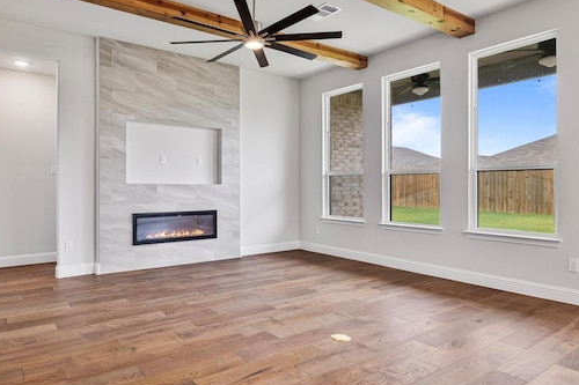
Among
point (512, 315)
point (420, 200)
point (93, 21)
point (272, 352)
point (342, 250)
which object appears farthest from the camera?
point (342, 250)

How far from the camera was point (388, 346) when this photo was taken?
274cm

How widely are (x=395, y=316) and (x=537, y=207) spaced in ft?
6.52

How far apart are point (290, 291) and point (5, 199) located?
419cm

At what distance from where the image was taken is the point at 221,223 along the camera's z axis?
19.2 feet

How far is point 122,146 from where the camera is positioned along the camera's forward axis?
494 centimetres

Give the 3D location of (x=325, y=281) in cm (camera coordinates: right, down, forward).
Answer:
(42, 103, 454)

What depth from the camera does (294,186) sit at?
6869 mm

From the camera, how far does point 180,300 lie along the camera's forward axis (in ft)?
12.3

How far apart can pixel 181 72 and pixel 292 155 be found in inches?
94.1

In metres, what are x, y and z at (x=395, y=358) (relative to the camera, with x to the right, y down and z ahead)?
(0.67, 1.07, 2.54)

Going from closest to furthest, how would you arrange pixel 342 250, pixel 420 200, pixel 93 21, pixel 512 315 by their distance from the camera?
pixel 512 315 < pixel 93 21 < pixel 420 200 < pixel 342 250

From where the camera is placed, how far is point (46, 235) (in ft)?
17.9

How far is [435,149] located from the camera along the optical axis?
4966 mm

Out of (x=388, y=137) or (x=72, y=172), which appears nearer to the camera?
(x=72, y=172)

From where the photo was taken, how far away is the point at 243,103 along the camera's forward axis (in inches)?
243

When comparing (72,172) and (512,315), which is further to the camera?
(72,172)

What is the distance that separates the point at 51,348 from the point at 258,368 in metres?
1.46

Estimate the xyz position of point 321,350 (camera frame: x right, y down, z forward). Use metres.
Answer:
(0.21, 1.07, 2.64)

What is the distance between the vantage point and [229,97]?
5.92 meters

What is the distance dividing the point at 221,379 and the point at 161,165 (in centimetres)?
376

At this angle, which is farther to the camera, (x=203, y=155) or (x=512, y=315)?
(x=203, y=155)

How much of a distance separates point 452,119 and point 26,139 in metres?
5.70
